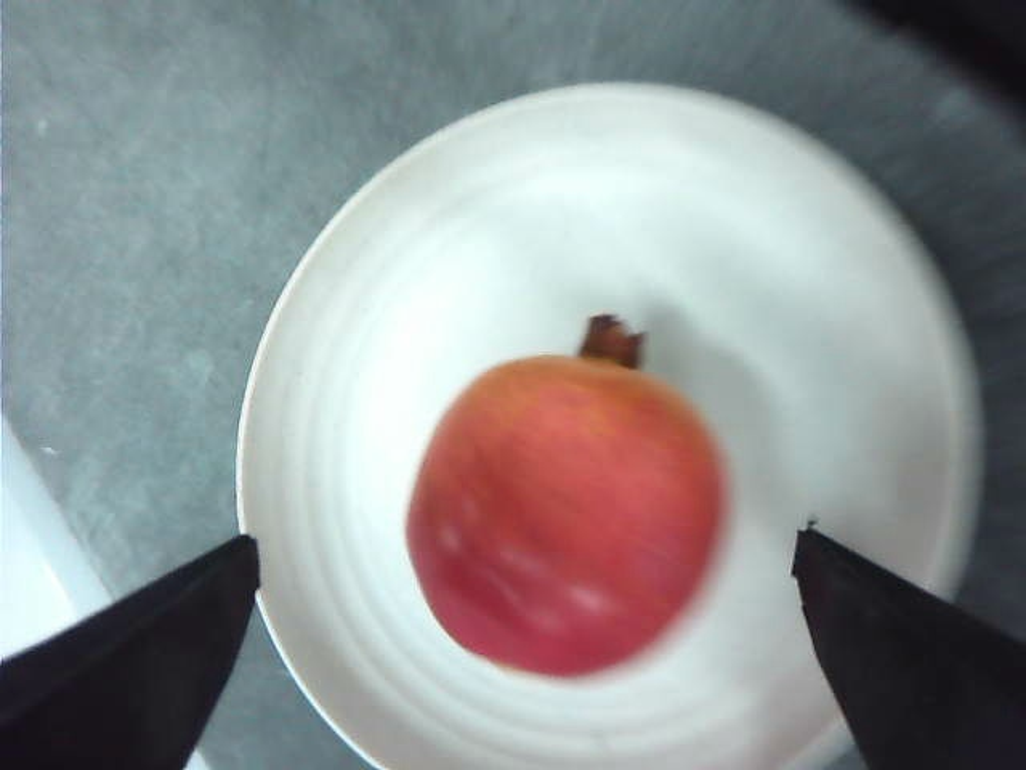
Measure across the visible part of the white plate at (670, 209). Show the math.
Actual size: about 20.9 cm
Edge pixels: (241, 427), (977, 427)
Apparent size = 977 - 241 = 736 px
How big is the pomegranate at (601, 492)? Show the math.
Actual size: about 7.2 cm
Edge pixels: (420, 583), (711, 438)
Apparent size = sqrt((711 - 420)^2 + (583 - 438)^2) = 325 px
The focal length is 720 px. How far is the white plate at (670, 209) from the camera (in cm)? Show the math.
Distance = focal length * actual size / apparent size = 720 * 20.9 / 736 = 20.4 cm
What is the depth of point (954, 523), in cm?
18.6
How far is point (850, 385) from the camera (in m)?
0.199
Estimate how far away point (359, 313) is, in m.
0.236
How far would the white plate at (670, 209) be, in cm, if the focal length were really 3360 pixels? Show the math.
Distance = focal length * actual size / apparent size = 3360 * 20.9 / 736 = 95.4 cm
